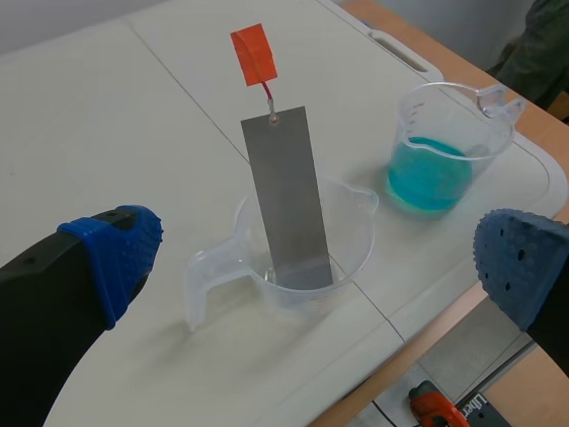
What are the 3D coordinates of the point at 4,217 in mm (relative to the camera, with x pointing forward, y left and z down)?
(364, 260, 4)

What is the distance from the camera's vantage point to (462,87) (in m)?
0.36

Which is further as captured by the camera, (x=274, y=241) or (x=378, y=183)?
(x=378, y=183)

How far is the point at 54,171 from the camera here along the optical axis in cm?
39.7

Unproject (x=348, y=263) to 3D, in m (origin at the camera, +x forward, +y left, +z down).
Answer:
(0.353, -0.057, 0.044)

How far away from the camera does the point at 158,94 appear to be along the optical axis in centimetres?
46.5

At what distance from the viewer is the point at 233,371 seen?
0.30 metres

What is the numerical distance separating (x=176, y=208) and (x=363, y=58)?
1.045 feet

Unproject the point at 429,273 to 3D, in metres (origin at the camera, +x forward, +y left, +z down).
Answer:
(0.350, -0.127, 0.052)

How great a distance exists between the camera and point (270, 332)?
31.6 cm

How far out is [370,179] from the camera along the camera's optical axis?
0.41 metres

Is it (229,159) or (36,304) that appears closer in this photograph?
(36,304)

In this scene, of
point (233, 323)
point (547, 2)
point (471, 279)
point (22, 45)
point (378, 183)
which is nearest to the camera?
point (233, 323)

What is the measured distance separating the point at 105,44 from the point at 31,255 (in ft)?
1.73

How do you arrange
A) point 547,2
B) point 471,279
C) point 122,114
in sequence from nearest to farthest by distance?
point 471,279, point 122,114, point 547,2

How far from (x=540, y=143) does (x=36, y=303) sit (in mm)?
871

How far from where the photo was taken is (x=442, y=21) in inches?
50.67

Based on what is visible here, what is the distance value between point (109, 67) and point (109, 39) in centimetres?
6.1

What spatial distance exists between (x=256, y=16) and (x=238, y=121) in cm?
21.1

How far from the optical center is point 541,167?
420 millimetres

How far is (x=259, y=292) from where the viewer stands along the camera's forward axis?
0.34 metres

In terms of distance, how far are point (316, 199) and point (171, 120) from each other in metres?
0.23
